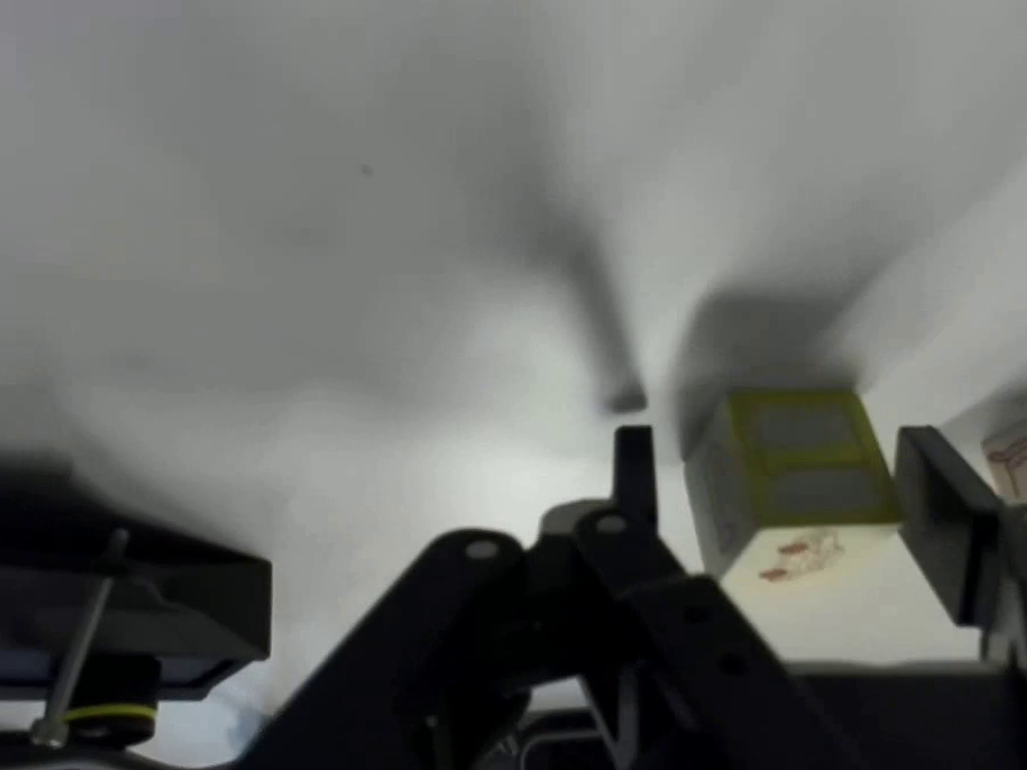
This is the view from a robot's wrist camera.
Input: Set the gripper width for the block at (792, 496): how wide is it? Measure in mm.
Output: 39 millimetres
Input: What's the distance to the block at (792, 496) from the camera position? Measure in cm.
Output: 15 centimetres
